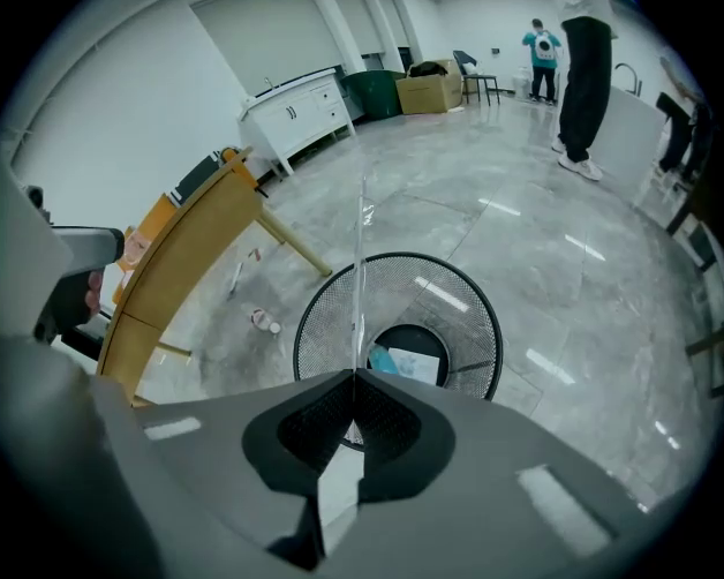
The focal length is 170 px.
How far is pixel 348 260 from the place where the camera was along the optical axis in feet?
2.06

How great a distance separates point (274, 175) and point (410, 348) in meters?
2.34

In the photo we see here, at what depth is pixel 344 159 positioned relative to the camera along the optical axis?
1.22m

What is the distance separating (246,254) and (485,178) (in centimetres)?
135.3

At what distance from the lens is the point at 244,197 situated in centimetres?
30.2

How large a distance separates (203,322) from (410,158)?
5.104 feet

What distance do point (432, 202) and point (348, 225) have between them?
367 millimetres

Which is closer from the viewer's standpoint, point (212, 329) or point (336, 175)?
point (212, 329)

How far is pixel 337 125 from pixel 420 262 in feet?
7.16

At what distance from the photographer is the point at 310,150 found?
5.914 ft

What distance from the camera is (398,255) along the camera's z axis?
23.3 cm

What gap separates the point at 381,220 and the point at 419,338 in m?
0.49

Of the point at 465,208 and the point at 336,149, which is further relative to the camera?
the point at 336,149

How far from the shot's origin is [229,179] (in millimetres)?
259

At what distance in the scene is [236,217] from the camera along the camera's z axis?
310 millimetres

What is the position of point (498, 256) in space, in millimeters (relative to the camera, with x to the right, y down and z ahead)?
(413, -97, 450)

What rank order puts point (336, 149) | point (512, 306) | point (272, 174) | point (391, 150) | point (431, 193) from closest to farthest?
1. point (512, 306)
2. point (431, 193)
3. point (391, 150)
4. point (336, 149)
5. point (272, 174)

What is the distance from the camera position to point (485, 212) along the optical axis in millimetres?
538

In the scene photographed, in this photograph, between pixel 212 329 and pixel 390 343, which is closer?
pixel 390 343

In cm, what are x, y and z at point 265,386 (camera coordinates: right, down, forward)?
(-30.7, 31.6, 48.1)

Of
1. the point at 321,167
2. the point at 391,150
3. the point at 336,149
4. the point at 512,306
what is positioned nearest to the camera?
the point at 512,306

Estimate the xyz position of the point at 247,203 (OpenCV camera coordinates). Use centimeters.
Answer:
(-24.6, -18.4, 31.2)

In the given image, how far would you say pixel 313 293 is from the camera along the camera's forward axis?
605mm
